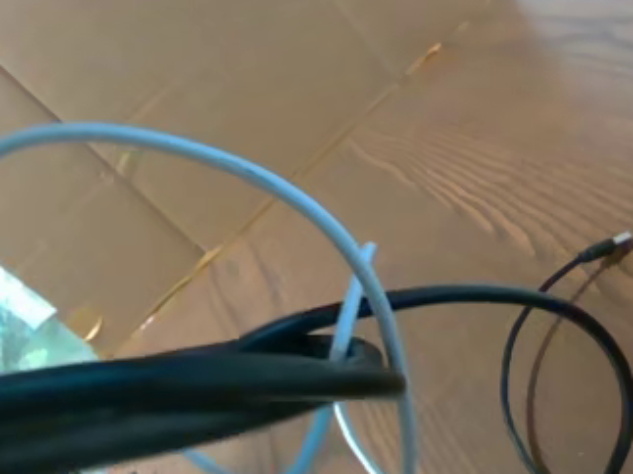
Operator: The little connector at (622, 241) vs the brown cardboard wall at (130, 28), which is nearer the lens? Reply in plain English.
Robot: I'd say the little connector.
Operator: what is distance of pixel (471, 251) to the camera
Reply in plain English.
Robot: 52.6 cm.
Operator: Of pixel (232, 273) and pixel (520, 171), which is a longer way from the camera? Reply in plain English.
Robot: Pixel (232, 273) sits farther back.
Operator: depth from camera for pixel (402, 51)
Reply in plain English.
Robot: 93.0 cm, roughly.
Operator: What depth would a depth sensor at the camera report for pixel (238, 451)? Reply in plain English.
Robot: Pixel (238, 451) sits about 56.1 cm away.
